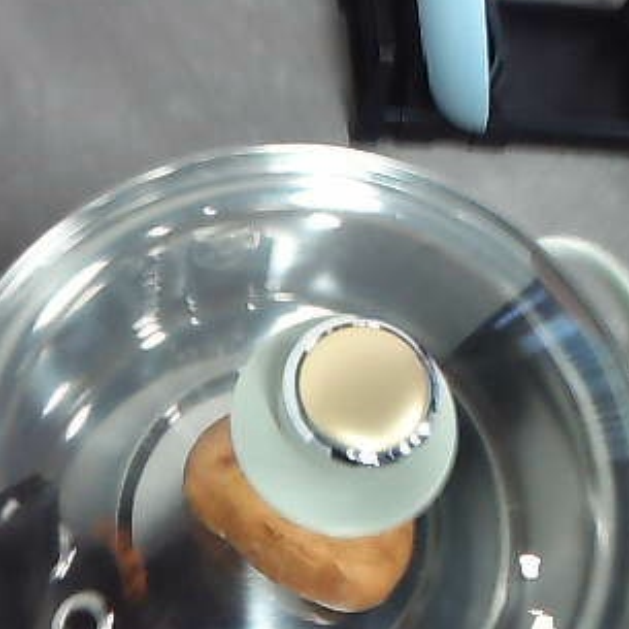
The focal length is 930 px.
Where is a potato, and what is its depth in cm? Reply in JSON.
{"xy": [341, 574], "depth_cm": 34.0}
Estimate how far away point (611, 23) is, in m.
0.640
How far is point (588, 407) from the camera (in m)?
0.365
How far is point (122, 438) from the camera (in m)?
0.380
